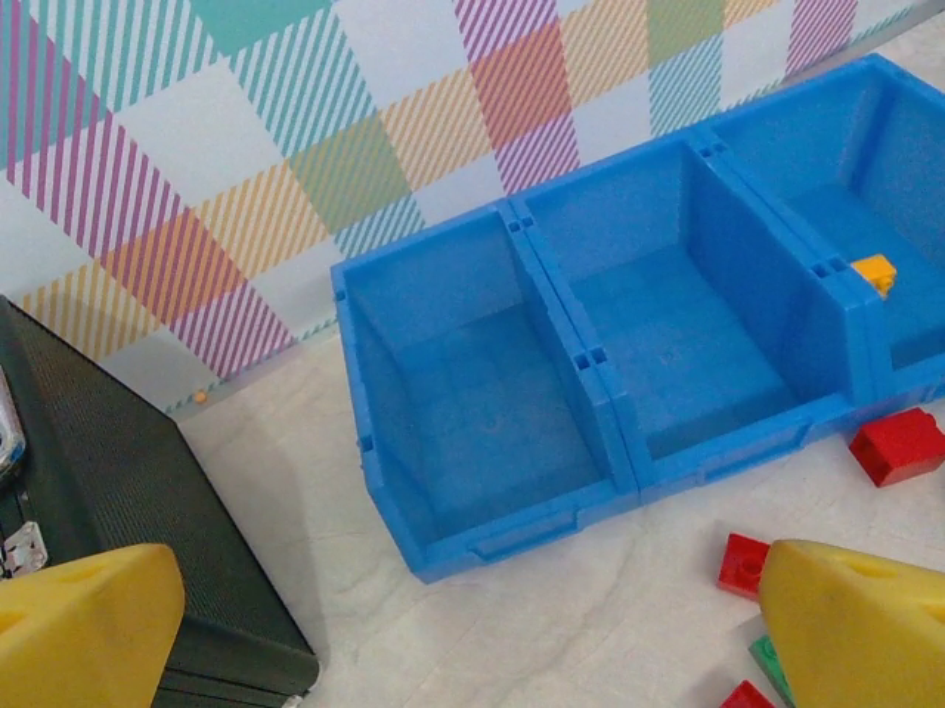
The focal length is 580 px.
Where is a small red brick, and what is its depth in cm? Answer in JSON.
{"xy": [740, 574], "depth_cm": 34.8}
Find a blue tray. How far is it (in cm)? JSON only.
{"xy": [644, 325], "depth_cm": 48.5}
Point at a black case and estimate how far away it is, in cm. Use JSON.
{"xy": [110, 478], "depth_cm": 31.9}
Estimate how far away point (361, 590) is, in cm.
42.2
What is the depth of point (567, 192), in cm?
45.8
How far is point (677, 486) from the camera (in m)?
0.370
